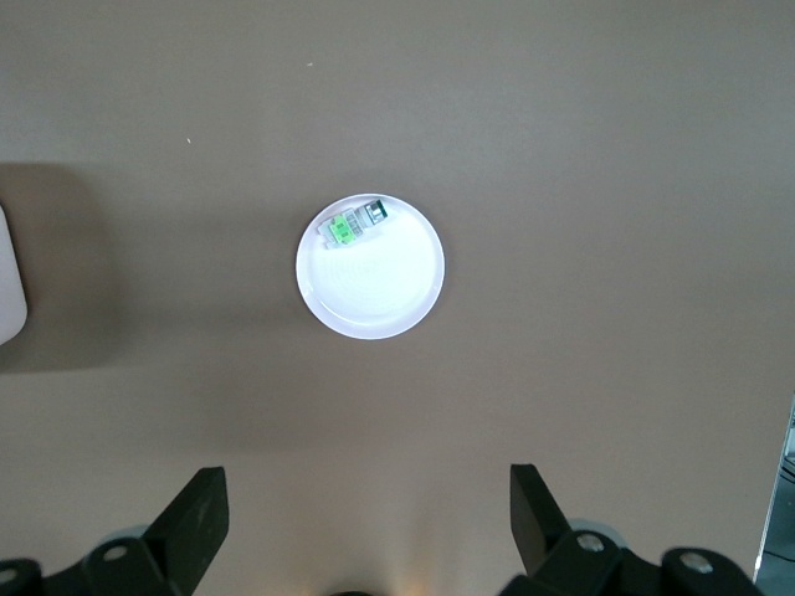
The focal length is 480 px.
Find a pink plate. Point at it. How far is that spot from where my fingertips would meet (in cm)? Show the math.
Where the fingertips would meet: pixel (368, 474), depth: about 16.4 cm
Pink plate: pixel (372, 267), depth: about 61.7 cm
Ahead = object depth - fingertip depth = 61.7 - 16.4 = 45.3 cm
Right of the fingertips: about -2.5 cm
Down from the fingertips: about -10.1 cm
Straight-line distance = sqrt(ahead^2 + right^2 + down^2) = sqrt(45.3^2 + (-2.5)^2 + (-10.1)^2) = 46.5 cm
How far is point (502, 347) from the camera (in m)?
0.659
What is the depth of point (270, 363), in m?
0.640
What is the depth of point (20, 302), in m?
0.576
